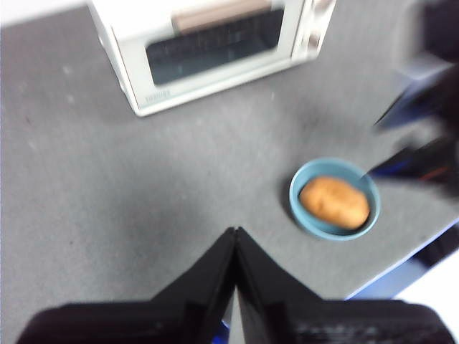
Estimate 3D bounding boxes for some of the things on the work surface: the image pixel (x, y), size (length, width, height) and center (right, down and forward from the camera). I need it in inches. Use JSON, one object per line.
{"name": "blue bowl", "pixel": [334, 167], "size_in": [4.7, 4.6, 2.2], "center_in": [5.7, 1.7, 18.5]}

